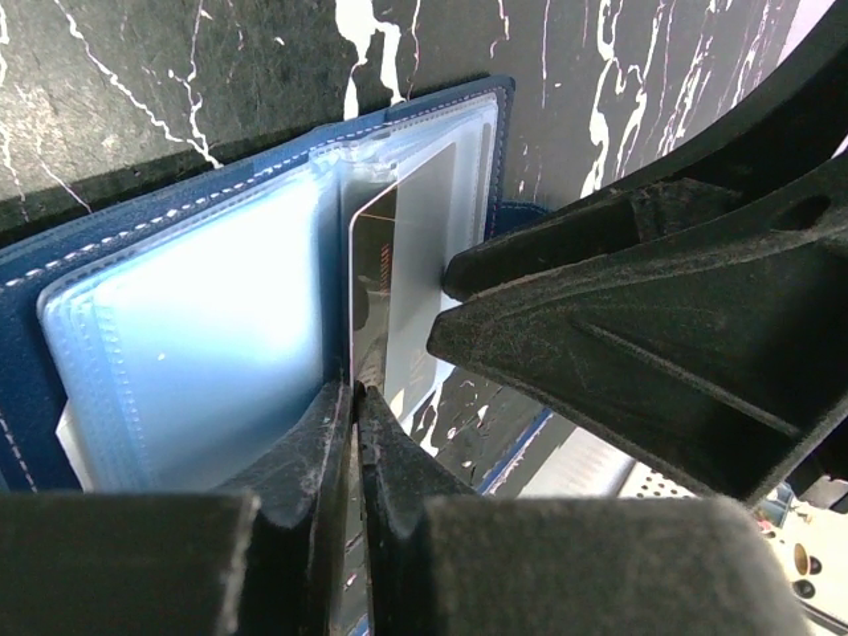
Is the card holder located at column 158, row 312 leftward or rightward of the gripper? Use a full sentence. The card holder located at column 158, row 312 lies to the gripper's left.
